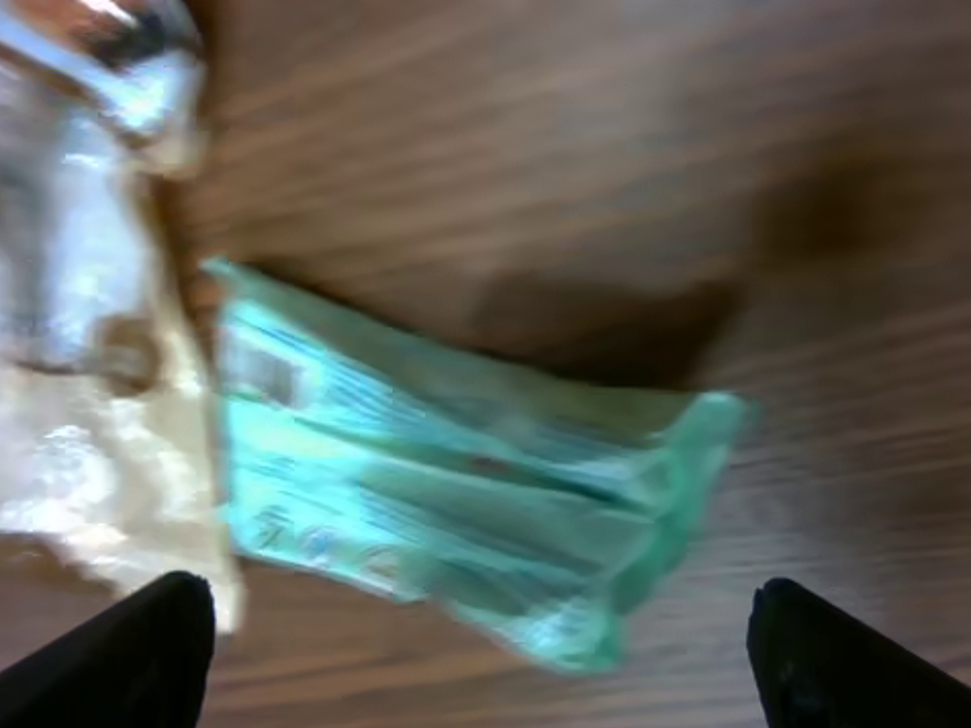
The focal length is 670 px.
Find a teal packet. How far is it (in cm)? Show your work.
Position in the image: (483, 487)
Edges: (407, 600), (472, 355)
Size in pixels = sqrt((472 - 407)^2 + (600 - 355)^2) = 253 px
True size: about 5.7 cm
Distance = focal length * true size / size in pixels = 670 * 5.7 / 253 = 15.1 cm
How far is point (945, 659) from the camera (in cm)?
15.2
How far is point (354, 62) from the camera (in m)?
0.145
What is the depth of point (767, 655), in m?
0.089
